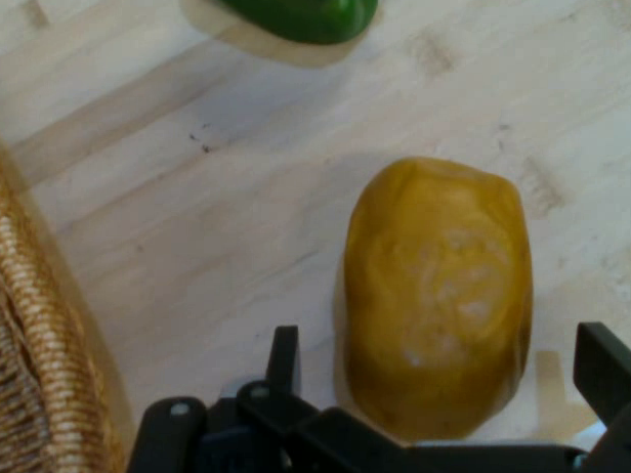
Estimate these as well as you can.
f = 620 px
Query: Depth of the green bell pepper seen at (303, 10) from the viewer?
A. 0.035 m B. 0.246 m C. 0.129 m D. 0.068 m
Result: B. 0.246 m
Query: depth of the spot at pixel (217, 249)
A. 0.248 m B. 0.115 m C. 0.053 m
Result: A. 0.248 m
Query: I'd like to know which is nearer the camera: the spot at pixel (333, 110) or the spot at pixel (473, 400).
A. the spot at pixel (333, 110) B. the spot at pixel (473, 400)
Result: B. the spot at pixel (473, 400)
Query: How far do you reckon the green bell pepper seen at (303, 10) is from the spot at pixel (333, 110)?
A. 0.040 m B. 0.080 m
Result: A. 0.040 m
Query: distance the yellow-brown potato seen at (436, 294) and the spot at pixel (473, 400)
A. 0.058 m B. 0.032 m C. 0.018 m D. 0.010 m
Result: B. 0.032 m
